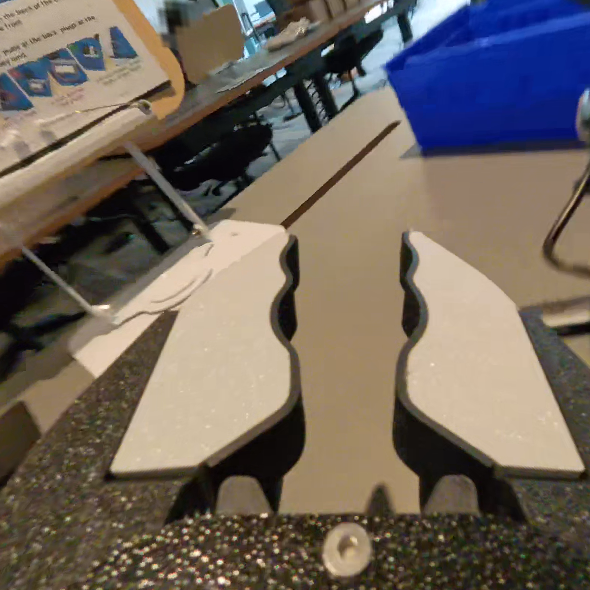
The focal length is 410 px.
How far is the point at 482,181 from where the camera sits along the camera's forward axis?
349 mm

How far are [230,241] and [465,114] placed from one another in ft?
0.957

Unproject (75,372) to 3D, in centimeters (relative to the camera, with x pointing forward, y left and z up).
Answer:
(42.9, 20.2, -7.1)

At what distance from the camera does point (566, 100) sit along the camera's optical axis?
0.311 m

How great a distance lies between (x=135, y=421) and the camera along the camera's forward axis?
0.075 metres

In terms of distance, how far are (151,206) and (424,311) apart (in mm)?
3780

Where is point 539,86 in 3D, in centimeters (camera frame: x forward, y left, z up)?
(31.7, -21.4, 18.2)

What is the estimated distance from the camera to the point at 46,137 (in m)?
0.405

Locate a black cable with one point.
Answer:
(573, 203)

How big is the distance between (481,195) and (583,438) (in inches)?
12.45

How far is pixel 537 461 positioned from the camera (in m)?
0.061

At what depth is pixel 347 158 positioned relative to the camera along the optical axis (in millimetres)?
530

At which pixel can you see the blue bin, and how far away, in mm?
(491, 71), 332 mm

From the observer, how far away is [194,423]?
73mm

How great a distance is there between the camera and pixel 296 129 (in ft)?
12.103
